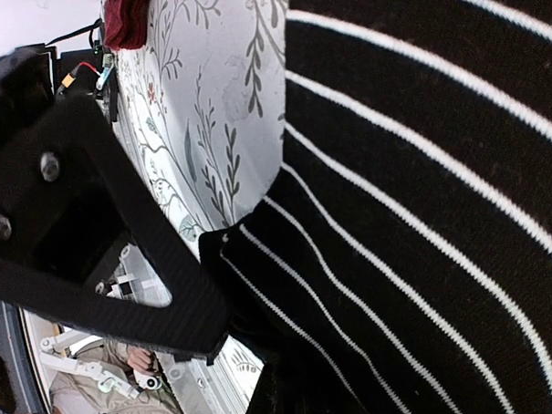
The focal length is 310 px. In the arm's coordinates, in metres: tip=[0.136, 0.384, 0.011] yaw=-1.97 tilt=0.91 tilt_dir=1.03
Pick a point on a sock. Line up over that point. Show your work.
Sock: at (431, 182)
Where the gripper would land: (301, 369)
Error right in the image ≈ 0.035 m
Error up in the image ≈ 0.069 m
Image right, in the arm's axes = (cos(yaw), sin(yaw)) = (cos(-1.97), sin(-1.97)) = (-0.389, -0.921)
Image up, in the arm's axes = (-sin(yaw), cos(yaw)) = (0.921, -0.389)
Move = error right × image right + error up × image up = 0.035 × (-0.389, -0.921) + 0.069 × (0.921, -0.389) = (0.050, -0.059) m
Target = tip + move = (0.136, 0.384) + (0.050, -0.059) = (0.186, 0.325) m
Length of the move = √(0.050² + (-0.059)²) = 0.077 m
Lined up already (within 0.02 m)? 0.077 ≥ 0.02, so no
